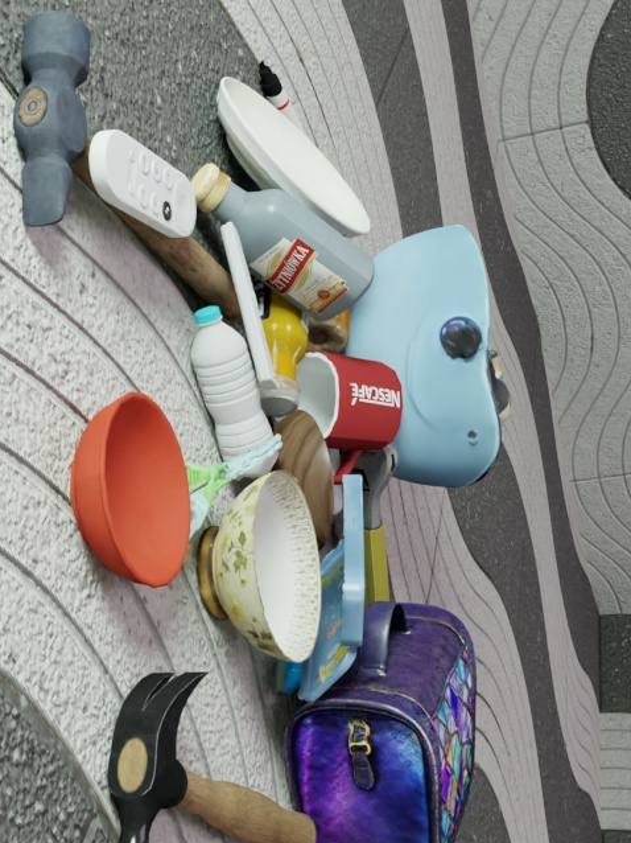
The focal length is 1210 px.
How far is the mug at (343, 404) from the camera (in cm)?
109.2
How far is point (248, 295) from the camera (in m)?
0.924
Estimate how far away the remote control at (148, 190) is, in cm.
78.7
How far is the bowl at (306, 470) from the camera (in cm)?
99.7
